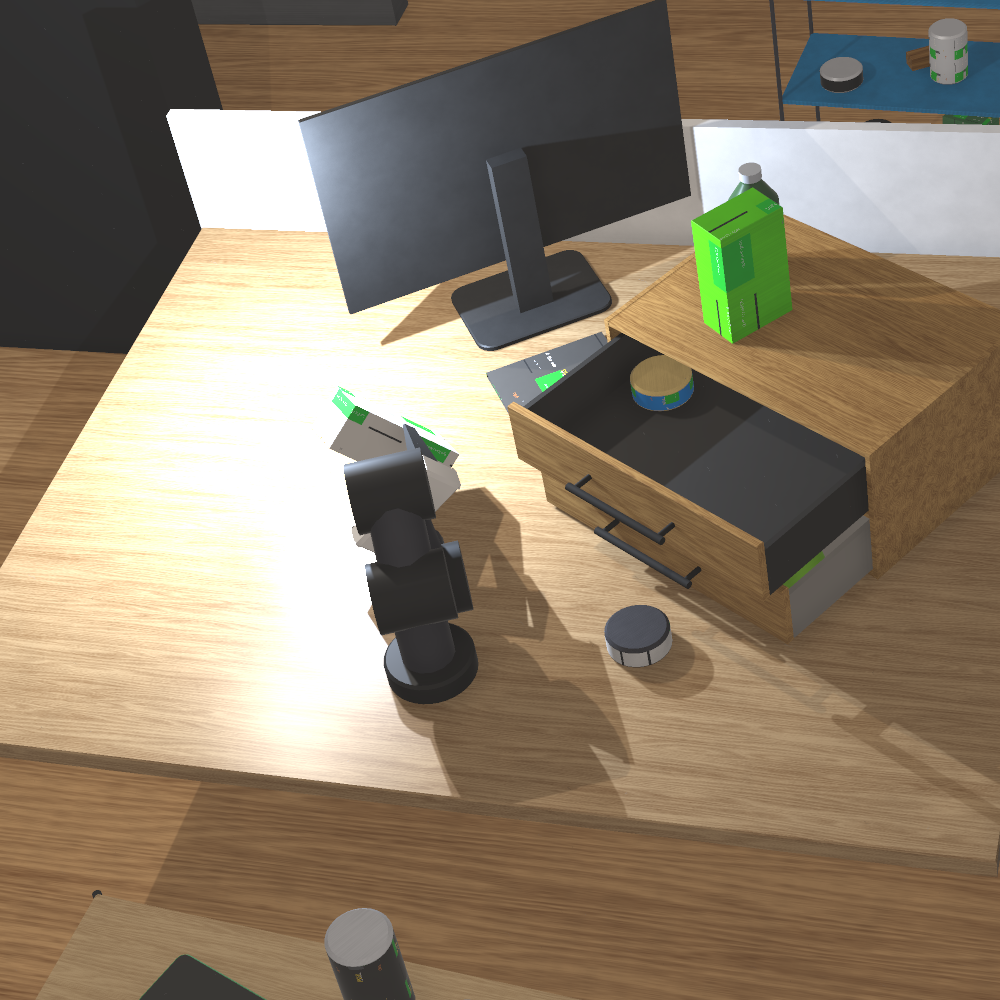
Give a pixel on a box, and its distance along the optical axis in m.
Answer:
(742, 264), 2.884 m

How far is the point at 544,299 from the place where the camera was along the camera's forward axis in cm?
341.6

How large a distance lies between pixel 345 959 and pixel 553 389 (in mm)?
1100

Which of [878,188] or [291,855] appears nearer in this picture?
[878,188]

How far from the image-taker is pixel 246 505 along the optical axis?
10.532 feet

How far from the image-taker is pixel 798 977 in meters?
3.54

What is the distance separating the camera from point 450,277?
3364 mm

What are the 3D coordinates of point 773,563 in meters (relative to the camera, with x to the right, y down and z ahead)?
(0.334, 0.078, 2.730)

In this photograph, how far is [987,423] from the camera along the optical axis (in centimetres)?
292.9

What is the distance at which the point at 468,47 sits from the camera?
5753mm

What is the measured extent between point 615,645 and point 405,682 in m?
0.27

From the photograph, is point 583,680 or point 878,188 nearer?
point 583,680

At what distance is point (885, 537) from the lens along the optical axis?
286.9 cm

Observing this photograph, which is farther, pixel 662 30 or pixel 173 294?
pixel 173 294

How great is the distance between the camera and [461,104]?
10.445 feet

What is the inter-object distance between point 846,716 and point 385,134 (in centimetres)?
107.1

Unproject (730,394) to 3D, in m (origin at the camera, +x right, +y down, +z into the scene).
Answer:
(0.314, -0.144, 3.038)

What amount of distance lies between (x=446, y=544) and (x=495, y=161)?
26.32 inches
